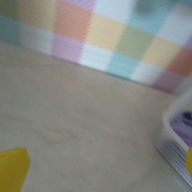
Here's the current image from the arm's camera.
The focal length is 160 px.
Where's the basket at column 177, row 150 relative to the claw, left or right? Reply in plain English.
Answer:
In this image, the basket at column 177, row 150 sits on the gripper's right.
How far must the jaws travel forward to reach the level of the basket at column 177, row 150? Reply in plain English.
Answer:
To be level with the basket at column 177, row 150, the gripper must still advance 172 mm.
